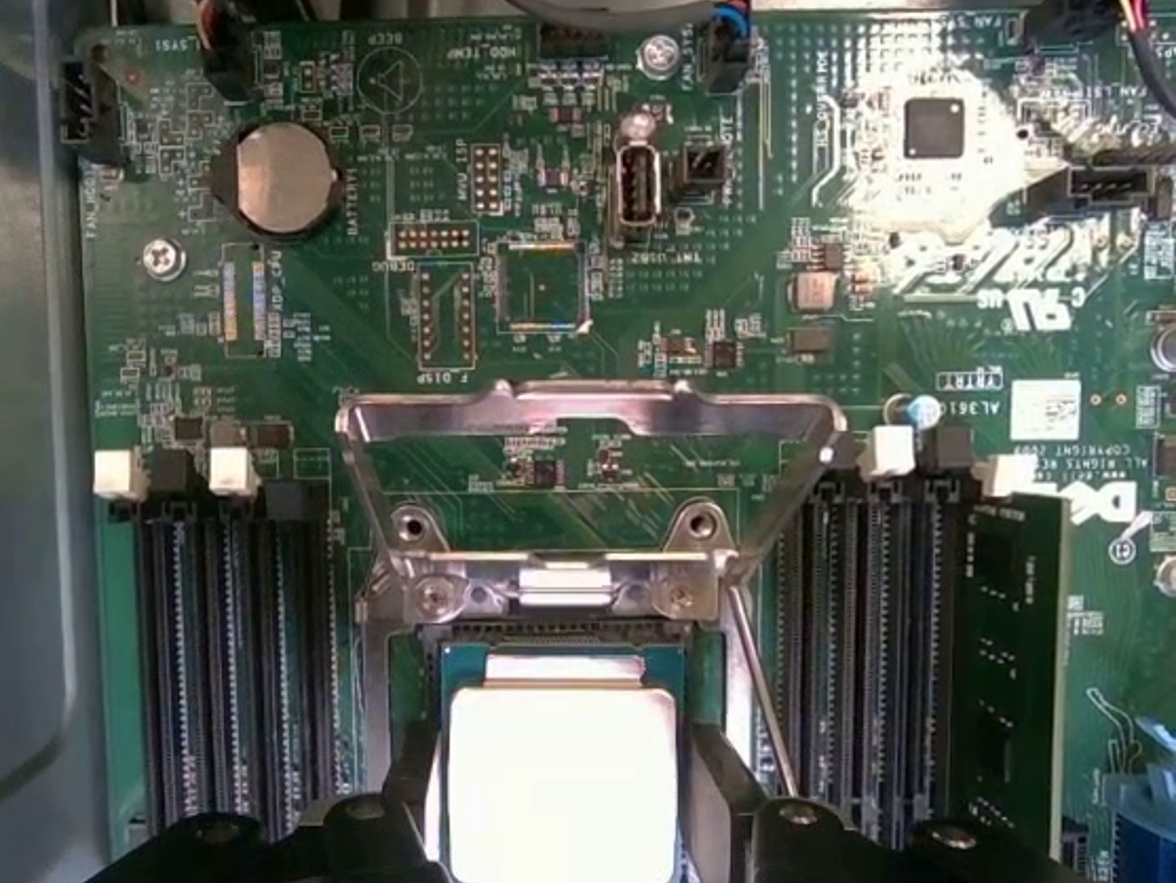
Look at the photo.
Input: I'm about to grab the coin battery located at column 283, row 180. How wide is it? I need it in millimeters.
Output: That'd be about 23 millimeters.
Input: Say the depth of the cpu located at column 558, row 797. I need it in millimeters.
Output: It's roughly 144 millimeters from the lens.
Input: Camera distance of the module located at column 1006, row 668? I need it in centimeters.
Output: 14.3 centimeters from the camera.
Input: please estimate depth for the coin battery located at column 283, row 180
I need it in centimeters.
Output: The depth is 15.4 centimeters.
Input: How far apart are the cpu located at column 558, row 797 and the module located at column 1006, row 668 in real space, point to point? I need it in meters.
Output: About 0.081 meters, straight-line.
